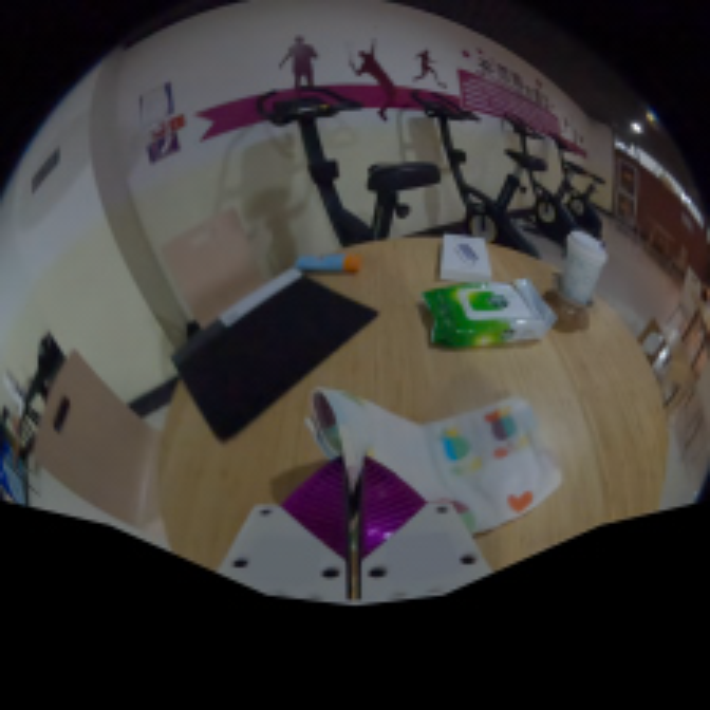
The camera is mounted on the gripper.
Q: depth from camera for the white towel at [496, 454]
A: Approximately 0.26 m.
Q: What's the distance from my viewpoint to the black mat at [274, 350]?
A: Approximately 0.44 m.
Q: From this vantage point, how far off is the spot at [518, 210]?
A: Approximately 2.70 m.
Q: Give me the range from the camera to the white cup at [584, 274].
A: Approximately 0.35 m.
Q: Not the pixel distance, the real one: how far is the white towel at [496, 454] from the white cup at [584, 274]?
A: Approximately 0.37 m.
